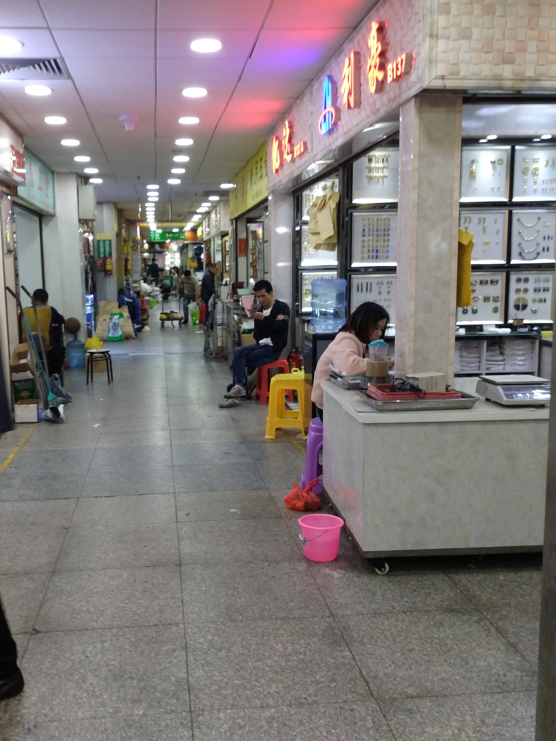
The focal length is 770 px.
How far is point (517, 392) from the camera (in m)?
3.50
